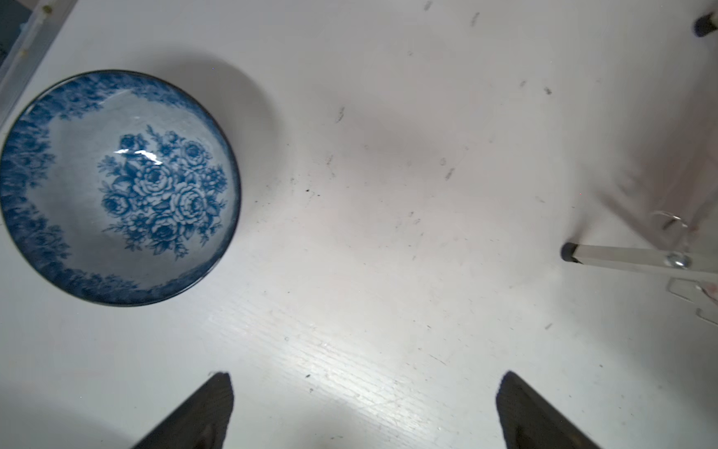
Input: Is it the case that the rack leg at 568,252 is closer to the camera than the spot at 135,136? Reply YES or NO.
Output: NO.
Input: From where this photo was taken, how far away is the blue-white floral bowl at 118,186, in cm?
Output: 18.4 centimeters.
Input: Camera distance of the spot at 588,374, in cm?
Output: 25.4 centimeters.
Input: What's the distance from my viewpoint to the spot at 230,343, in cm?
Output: 21.6 centimeters.
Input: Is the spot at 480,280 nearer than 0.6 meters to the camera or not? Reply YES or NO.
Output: YES.
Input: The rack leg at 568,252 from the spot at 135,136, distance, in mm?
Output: 340 millimeters.
